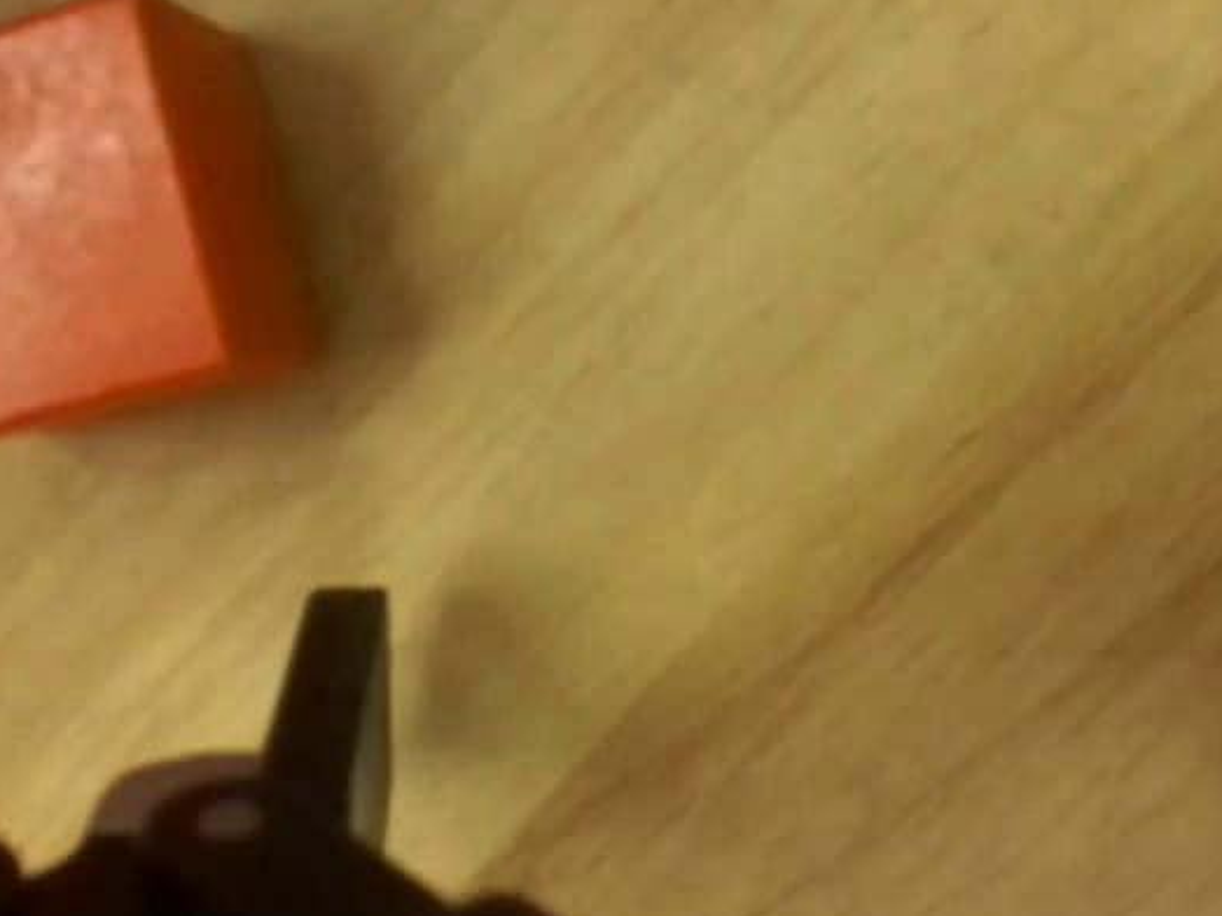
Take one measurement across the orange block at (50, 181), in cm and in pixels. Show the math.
True size ~ 3.2 cm
Edges: (11, 25), (108, 412)
Apparent size = sqrt((108 - 11)**2 + (412 - 25)**2) = 399 px
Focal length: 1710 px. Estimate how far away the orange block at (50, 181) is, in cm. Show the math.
Distance = focal length * true size / apparent size = 1710 * 3.2 / 399 = 13.7 cm
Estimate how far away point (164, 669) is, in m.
0.17
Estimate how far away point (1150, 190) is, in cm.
15.6
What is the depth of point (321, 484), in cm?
16.9
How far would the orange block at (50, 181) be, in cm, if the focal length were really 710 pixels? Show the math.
Distance = focal length * true size / apparent size = 710 * 3.2 / 399 = 5.7 cm
